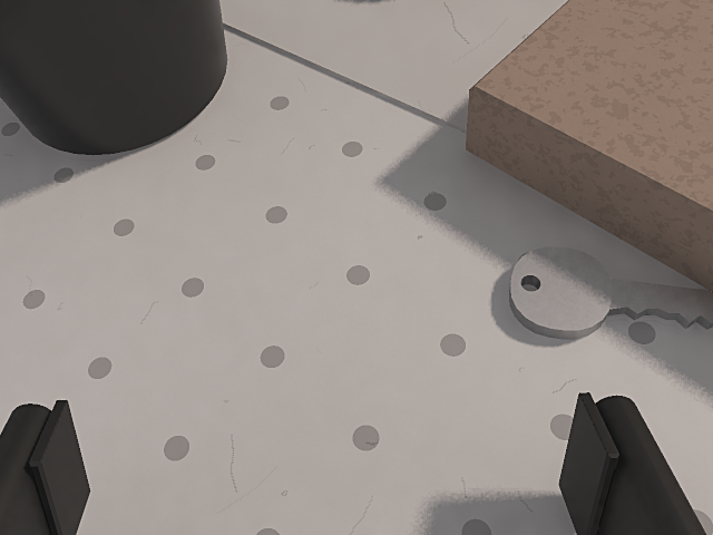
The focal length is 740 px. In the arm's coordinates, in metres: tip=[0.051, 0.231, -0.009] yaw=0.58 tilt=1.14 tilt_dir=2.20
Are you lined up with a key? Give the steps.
Key: pixel (595, 297)
Spot straight below the gripper: (334, 475)
Error right in the image ≈ 0.054 m
Error up in the image ≈ 0.033 m
Image right, in the arm's axes = (cos(yaw), sin(yaw)) = (cos(0.58), sin(0.58)) = (0.836, 0.548)
Image up, in the arm's axes = (-sin(yaw), cos(yaw)) = (-0.548, 0.836)
Move = error right × image right + error up × image up = 0.054 × (0.836, 0.548) + 0.033 × (-0.548, 0.836) = (0.027, 0.057) m
Goal = tip + move = (0.051, 0.231) + (0.027, 0.057) = (0.078, 0.288) m
Length of the move = √(0.027² + 0.057²) = 0.063 m
Lined up (within 0.02 m)? 0.063 ≥ 0.02, so no
